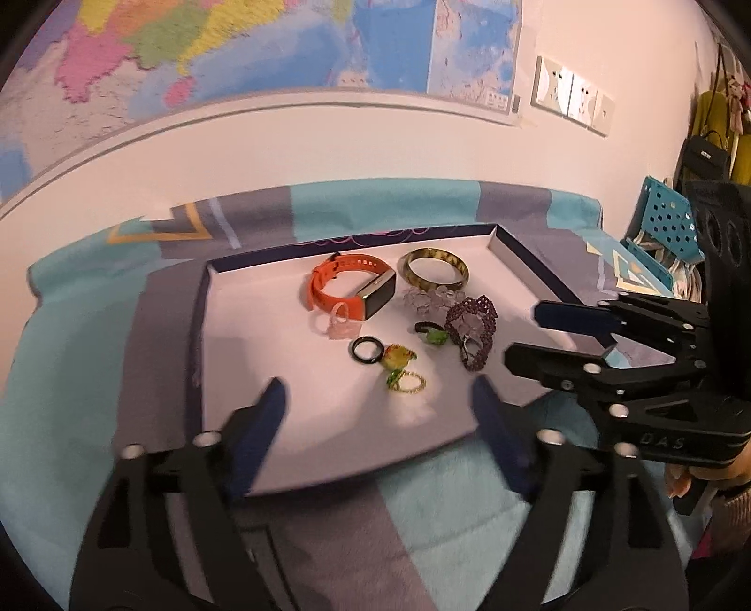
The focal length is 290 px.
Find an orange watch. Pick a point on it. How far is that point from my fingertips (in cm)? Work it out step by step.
Where the fingertips would meet: at (377, 379), depth ≈ 13.1 cm
Orange watch: at (374, 295), depth ≈ 20.9 cm
Ahead = object depth - fingertip depth = 20.9 - 13.1 = 7.8 cm
Right of the fingertips ≈ -0.2 cm
Down from the fingertips ≈ -4.0 cm
Total distance = √(ahead² + right² + down²) = √(7.8² + (-0.2)² + (-4.0)²) = 8.8 cm
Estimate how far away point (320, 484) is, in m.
0.108
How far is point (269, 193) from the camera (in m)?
0.287
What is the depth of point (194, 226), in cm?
26.8
